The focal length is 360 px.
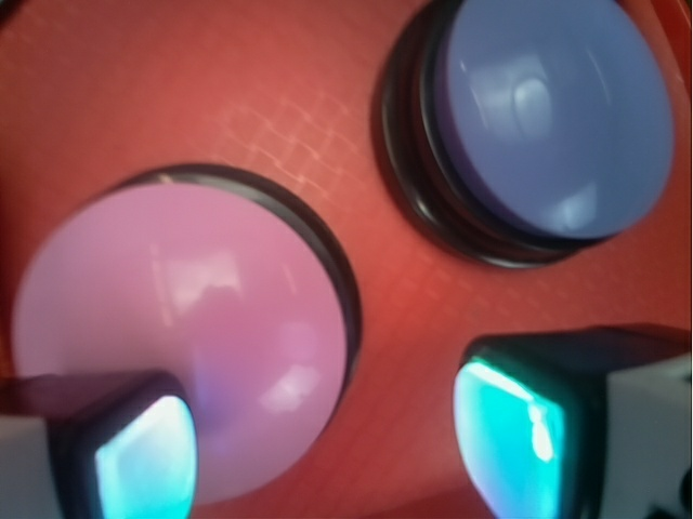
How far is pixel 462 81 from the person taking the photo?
0.252 feet

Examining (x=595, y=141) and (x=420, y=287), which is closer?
(x=595, y=141)

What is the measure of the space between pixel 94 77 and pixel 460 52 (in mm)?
98

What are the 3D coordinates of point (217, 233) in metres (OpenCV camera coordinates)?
(-0.023, -0.007, 0.074)

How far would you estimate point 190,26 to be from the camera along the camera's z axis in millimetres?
98

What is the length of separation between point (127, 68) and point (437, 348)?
0.126 m

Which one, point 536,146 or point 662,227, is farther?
point 662,227

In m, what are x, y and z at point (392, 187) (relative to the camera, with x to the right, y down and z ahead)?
(0.019, -0.023, 0.109)

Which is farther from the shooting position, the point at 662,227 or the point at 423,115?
the point at 662,227

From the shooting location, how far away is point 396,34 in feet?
0.348

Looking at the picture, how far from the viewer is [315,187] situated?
4.16 inches

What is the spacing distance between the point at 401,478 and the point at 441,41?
12.8 cm

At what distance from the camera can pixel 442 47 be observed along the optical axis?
0.259 feet

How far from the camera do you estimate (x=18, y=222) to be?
95 mm

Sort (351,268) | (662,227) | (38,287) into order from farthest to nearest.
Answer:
(662,227)
(351,268)
(38,287)

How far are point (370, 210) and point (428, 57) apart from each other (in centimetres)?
4.3

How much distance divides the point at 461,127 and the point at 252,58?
64 mm

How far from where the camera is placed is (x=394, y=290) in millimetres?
111

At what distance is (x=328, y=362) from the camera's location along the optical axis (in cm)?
7.8

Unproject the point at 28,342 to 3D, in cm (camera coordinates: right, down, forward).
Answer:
(-6.4, 1.7, 7.1)

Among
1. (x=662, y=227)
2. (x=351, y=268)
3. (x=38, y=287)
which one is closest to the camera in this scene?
(x=38, y=287)

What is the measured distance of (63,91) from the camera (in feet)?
0.311

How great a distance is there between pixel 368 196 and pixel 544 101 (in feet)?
0.166
